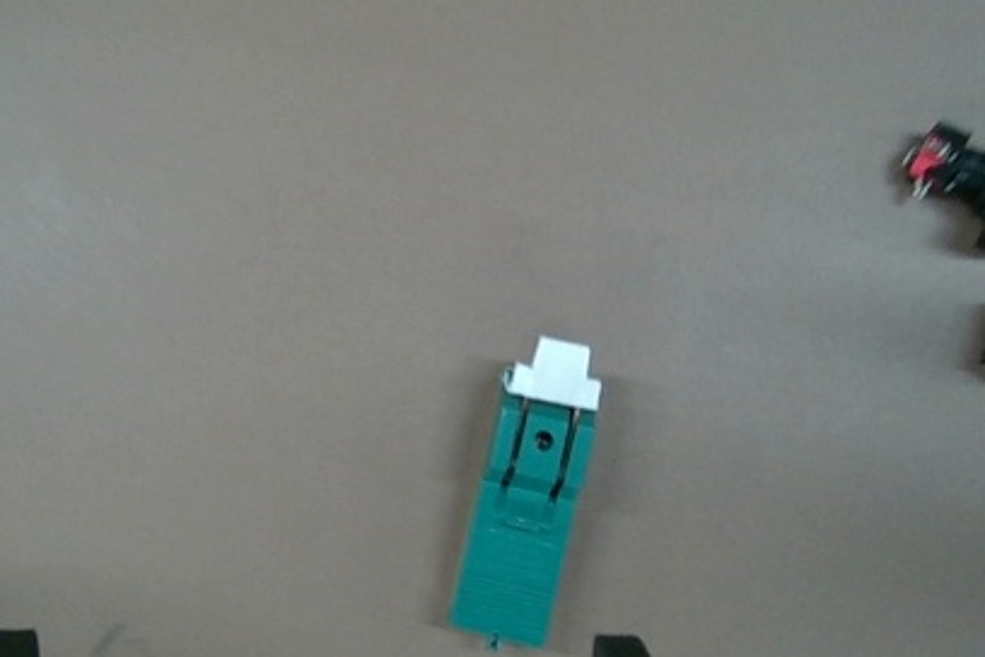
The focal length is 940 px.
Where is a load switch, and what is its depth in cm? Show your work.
Pixel: (529, 496)
Endpoints: (482, 482), (576, 504)
Apparent span = √((576 - 482)² + (504 - 482)²) = 97 px
Real span ≈ 4.3 cm
Distance from the camera = focal length × real span / apparent span = 940 × 4.3 / 97 = 41.7 cm
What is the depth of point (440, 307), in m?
0.463
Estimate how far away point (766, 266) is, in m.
0.454
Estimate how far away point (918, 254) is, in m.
0.449
